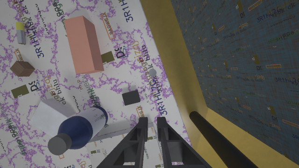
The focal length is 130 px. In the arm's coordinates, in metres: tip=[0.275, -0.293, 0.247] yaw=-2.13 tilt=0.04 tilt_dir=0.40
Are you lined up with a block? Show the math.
Block: pixel (130, 97)
Going straight down, the gripper lands at: (154, 97)
Error right in the image: about -0.056 m
Error up in the image: about 0.000 m
Image right, in the arm's axes = (cos(yaw), sin(yaw)) = (cos(-2.13), sin(-2.13)) = (-0.531, -0.848)
Image up, in the arm's axes = (-sin(yaw), cos(yaw)) = (0.848, -0.531)
Move = error right * image right + error up * image up = -0.056 * (-0.531, -0.848) + 0.000 * (0.848, -0.531) = (0.030, 0.047) m
Goal = tip + move = (0.275, -0.293) + (0.030, 0.047) = (0.305, -0.246) m
Distance to move = sqrt(0.030^2 + 0.047^2) = 0.056 m
Lined up (within 0.02 m)? 0.056 >= 0.02, so no
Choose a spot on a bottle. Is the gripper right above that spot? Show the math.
Bottle: pixel (78, 130)
Going straight down, the gripper lands at: (154, 97)
Error right in the image: about -0.133 m
Error up in the image: about -0.040 m
Image right, in the arm's axes = (cos(yaw), sin(yaw)) = (cos(-2.13), sin(-2.13)) = (-0.531, -0.848)
Image up, in the arm's axes = (-sin(yaw), cos(yaw)) = (0.848, -0.531)
Move = error right * image right + error up * image up = -0.133 * (-0.531, -0.848) + (-0.040) * (0.848, -0.531) = (0.037, 0.134) m
Goal = tip + move = (0.275, -0.293) + (0.037, 0.134) = (0.312, -0.159) m
Distance to move = sqrt(0.037^2 + 0.134^2) = 0.139 m
Lined up (within 0.02 m)? 0.139 >= 0.02, so no
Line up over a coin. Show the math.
Coin: pixel (152, 72)
Going straight down, the gripper lands at: (154, 97)
Error right in the image: about -0.003 m
Error up in the image: about 0.059 m
Image right, in the arm's axes = (cos(yaw), sin(yaw)) = (cos(-2.13), sin(-2.13)) = (-0.531, -0.848)
Image up, in the arm's axes = (-sin(yaw), cos(yaw)) = (0.848, -0.531)
Move = error right * image right + error up * image up = -0.003 * (-0.531, -0.848) + 0.059 * (0.848, -0.531) = (0.052, -0.029) m
Goal = tip + move = (0.275, -0.293) + (0.052, -0.029) = (0.327, -0.322) m
Distance to move = sqrt(0.052^2 + (-0.029)^2) = 0.060 m
Lined up to begin with (within 0.02 m)? 0.060 >= 0.02, so no
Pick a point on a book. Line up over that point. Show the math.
Book: pixel (112, 138)
Going straight down, the gripper lands at: (154, 97)
Error right in the image: about -0.100 m
Error up in the image: about -0.095 m
Image right, in the arm's axes = (cos(yaw), sin(yaw)) = (cos(-2.13), sin(-2.13)) = (-0.531, -0.848)
Image up, in the arm's axes = (-sin(yaw), cos(yaw)) = (0.848, -0.531)
Move = error right * image right + error up * image up = -0.100 * (-0.531, -0.848) + (-0.095) * (0.848, -0.531) = (-0.027, 0.135) m
Goal = tip + move = (0.275, -0.293) + (-0.027, 0.135) = (0.248, -0.158) m
Distance to move = sqrt((-0.027)^2 + 0.135^2) = 0.138 m
Lined up to begin with (within 0.02 m)? 0.138 >= 0.02, so no
